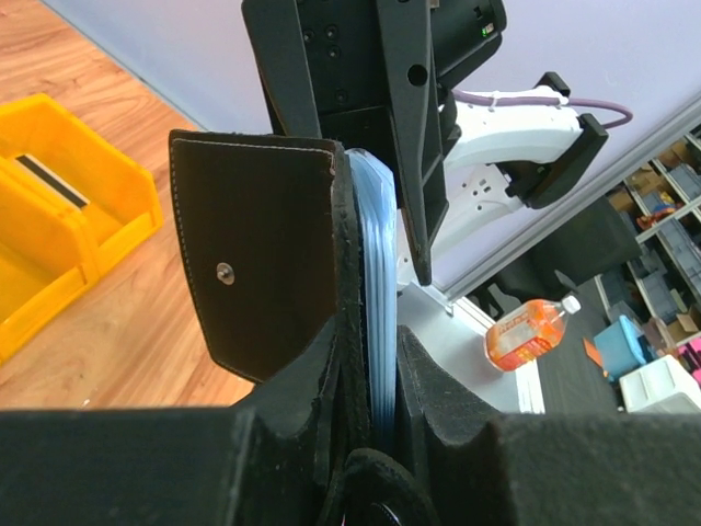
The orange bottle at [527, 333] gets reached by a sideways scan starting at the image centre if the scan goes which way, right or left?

right

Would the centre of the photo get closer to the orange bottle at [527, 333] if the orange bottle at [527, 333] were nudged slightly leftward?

yes

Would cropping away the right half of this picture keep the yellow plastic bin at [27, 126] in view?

yes

